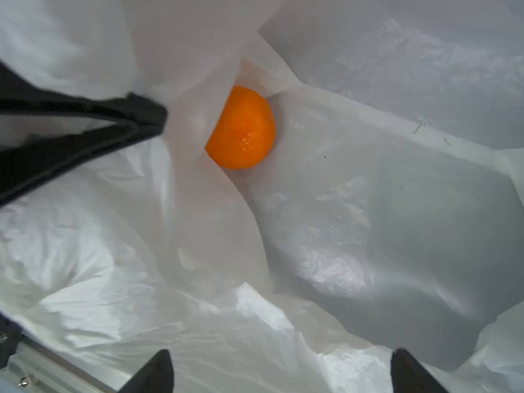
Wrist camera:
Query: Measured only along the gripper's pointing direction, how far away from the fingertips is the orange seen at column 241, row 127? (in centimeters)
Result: 15.3 centimeters.
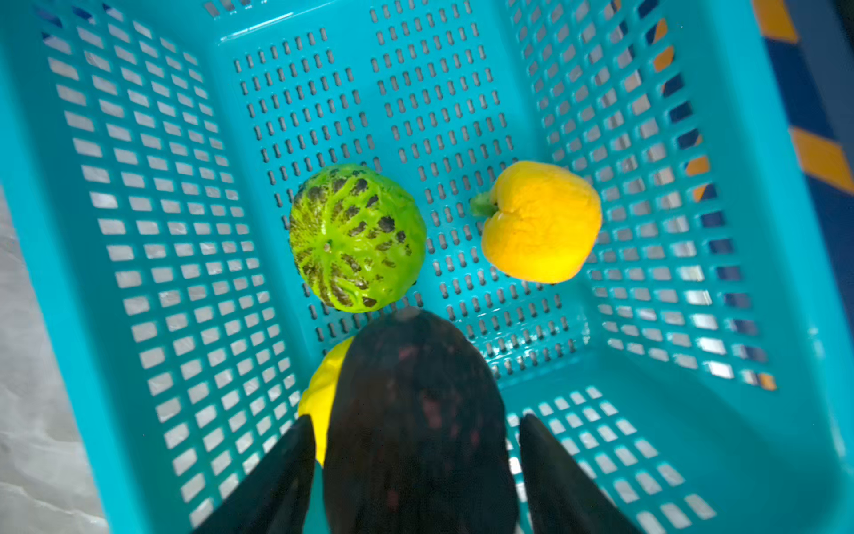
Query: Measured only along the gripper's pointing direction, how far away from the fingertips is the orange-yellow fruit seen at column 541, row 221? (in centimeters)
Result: 6.1 centimeters.
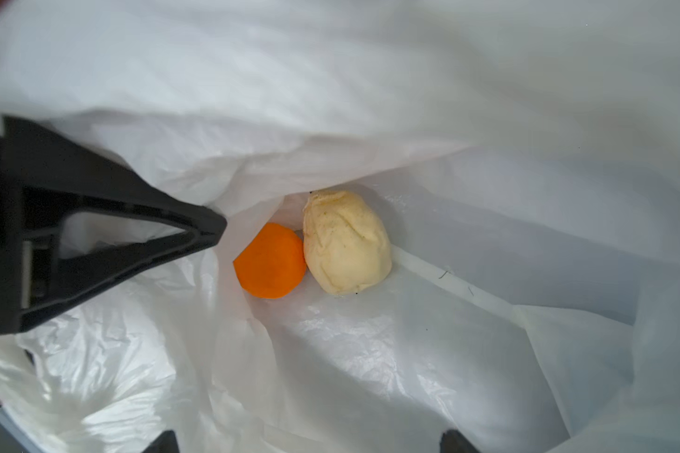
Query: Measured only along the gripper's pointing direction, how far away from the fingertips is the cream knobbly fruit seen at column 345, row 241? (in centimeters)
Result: 15.0 centimeters.
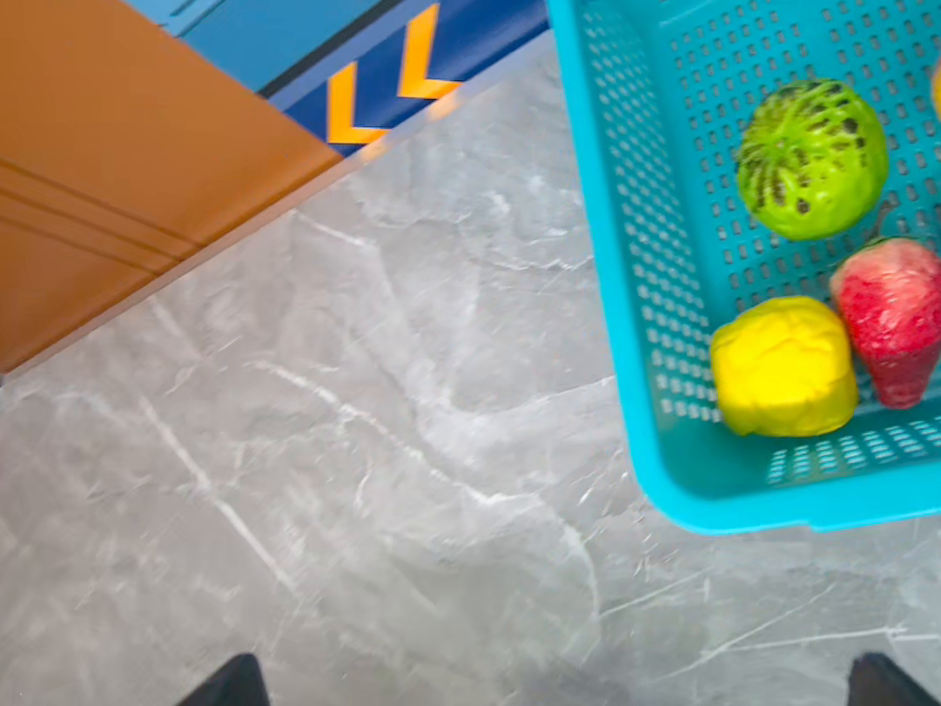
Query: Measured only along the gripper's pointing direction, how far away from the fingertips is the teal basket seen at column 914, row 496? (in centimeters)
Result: 9.4 centimeters.
